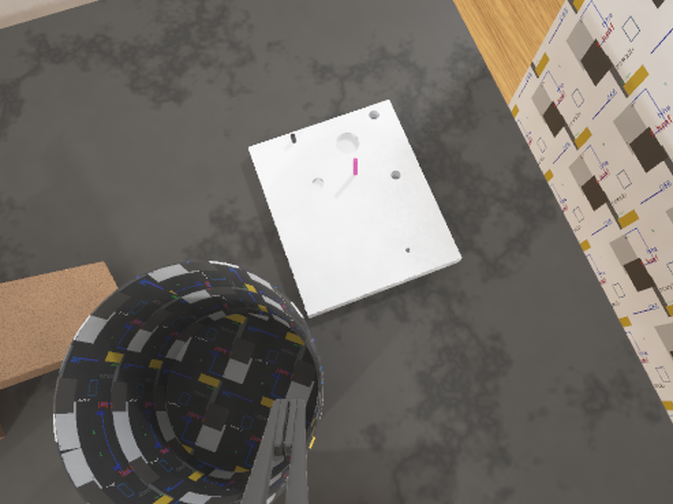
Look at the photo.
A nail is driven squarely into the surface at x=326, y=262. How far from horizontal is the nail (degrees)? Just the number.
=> 90
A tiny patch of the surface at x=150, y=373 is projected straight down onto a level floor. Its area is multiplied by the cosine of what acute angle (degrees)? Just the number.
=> 84
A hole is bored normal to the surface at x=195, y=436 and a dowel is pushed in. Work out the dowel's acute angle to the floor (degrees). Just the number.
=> 90
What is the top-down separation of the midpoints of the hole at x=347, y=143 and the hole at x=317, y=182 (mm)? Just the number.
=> 48
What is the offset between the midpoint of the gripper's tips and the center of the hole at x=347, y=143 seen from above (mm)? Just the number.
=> 225
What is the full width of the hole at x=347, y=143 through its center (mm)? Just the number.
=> 22
